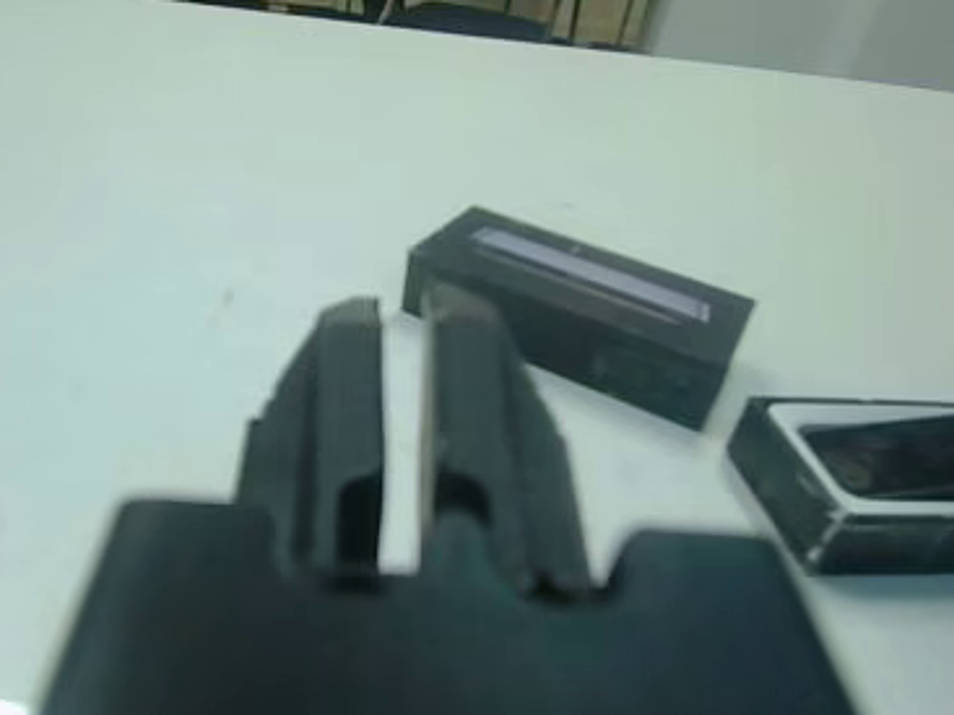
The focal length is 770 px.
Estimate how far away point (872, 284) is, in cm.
35.8
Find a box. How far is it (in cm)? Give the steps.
Location: (635, 331)
Endpoints: (422, 244), (726, 366)
Size in pixels = √((726 - 422)² + (366 - 244)²) = 328 px
Real size ≈ 10.7 cm
Distance = focal length · real size / size in pixels = 770 · 10.7 / 328 = 25.1 cm
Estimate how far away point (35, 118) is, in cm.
40.4
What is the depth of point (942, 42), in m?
2.49
